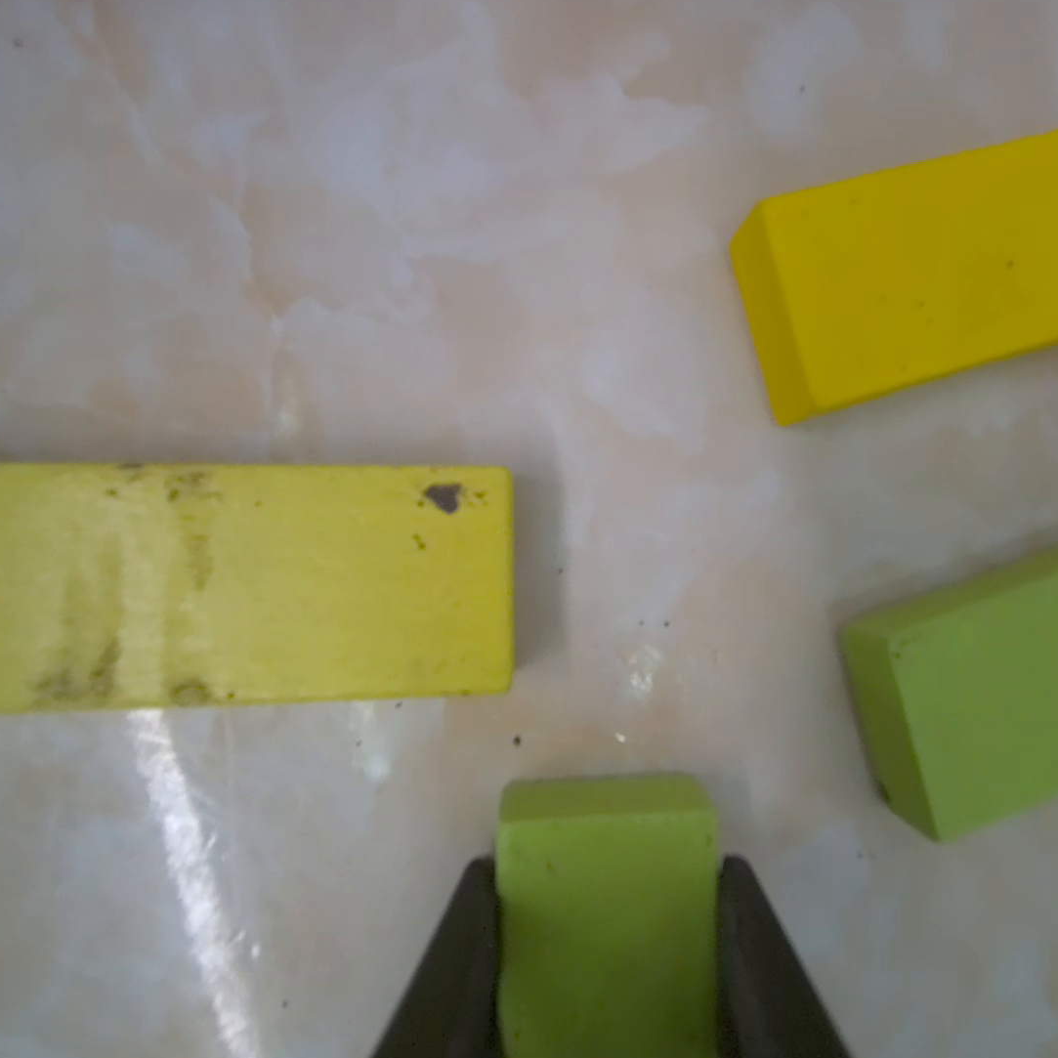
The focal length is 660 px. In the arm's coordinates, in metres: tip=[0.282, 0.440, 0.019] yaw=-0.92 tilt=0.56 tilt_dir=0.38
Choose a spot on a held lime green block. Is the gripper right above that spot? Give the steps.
Held lime green block: at (607, 947)
Where the gripper would land: (630, 913)
Error right in the image ≈ -0.005 m
Error up in the image ≈ 0.001 m
Image right, in the arm's axes = (cos(yaw), sin(yaw)) = (cos(-0.92), sin(-0.92)) = (0.606, -0.796)
Image up, in the arm's axes = (-sin(yaw), cos(yaw)) = (0.796, 0.606)
Move = error right × image right + error up × image up = -0.005 × (0.606, -0.796) + 0.001 × (0.796, 0.606) = (-0.002, 0.005) m
New position = tip + move = (0.282, 0.440) + (-0.002, 0.005) = (0.280, 0.445) m
Distance to move = √((-0.002)² + 0.005²) = 0.005 m
Lined up (within 0.02 m)? 0.005 < 0.02, so yes
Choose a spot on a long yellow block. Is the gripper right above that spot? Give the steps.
Long yellow block: at (119, 589)
Where the gripper would land: (630, 913)
Error right in the image ≈ -0.065 m
Error up in the image ≈ 0.043 m
Image right, in the arm's axes = (cos(yaw), sin(yaw)) = (cos(-0.92), sin(-0.92)) = (0.606, -0.796)
Image up, in the arm's axes = (-sin(yaw), cos(yaw)) = (0.796, 0.606)
Move = error right × image right + error up × image up = -0.065 × (0.606, -0.796) + 0.043 × (0.796, 0.606) = (-0.005, 0.078) m
New position = tip + move = (0.282, 0.440) + (-0.005, 0.078) = (0.277, 0.518) m
Distance to move = √((-0.005)² + 0.078²) = 0.078 m
Lined up (within 0.02 m)? 0.078 ≥ 0.02, so no
